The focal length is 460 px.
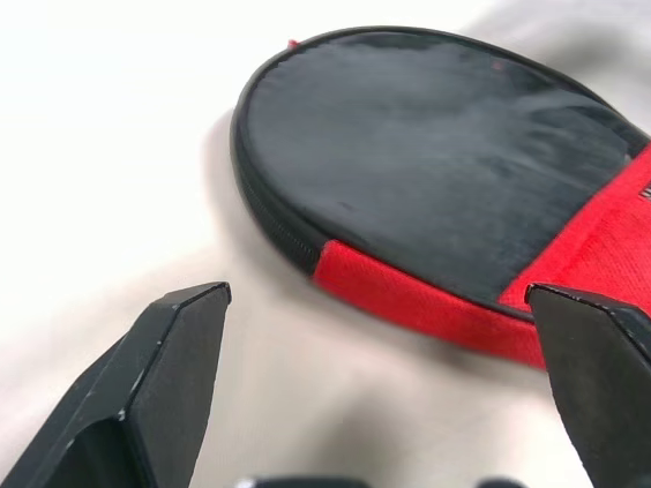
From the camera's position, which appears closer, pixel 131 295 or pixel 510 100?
pixel 131 295

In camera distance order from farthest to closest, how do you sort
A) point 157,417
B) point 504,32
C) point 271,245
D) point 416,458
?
point 504,32 → point 271,245 → point 416,458 → point 157,417

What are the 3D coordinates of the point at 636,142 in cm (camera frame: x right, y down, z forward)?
(13.4, -4.4, 19.0)

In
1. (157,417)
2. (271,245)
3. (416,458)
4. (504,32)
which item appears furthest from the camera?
(504,32)

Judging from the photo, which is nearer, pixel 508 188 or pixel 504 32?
pixel 508 188

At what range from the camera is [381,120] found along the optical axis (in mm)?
182

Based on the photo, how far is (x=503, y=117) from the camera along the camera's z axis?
0.196m

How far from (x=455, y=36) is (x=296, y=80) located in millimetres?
99

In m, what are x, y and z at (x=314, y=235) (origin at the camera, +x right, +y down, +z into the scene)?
(-0.003, -0.002, 0.135)

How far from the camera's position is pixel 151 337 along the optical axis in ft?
0.230

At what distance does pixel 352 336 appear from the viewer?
5.32 inches

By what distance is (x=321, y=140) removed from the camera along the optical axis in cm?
16.7

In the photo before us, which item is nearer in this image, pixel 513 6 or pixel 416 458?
pixel 416 458

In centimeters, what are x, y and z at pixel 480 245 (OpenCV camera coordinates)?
(4.9, 0.0, 14.3)

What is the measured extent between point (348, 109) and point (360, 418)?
0.119 metres

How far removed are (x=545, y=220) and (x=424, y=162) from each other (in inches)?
1.87

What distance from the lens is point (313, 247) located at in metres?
0.136

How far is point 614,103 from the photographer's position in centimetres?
24.5

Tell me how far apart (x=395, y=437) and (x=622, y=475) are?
0.058m

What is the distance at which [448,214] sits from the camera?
0.494 ft

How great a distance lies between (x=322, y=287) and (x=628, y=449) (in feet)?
0.311

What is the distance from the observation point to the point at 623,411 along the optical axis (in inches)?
2.64

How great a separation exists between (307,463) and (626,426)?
70 millimetres
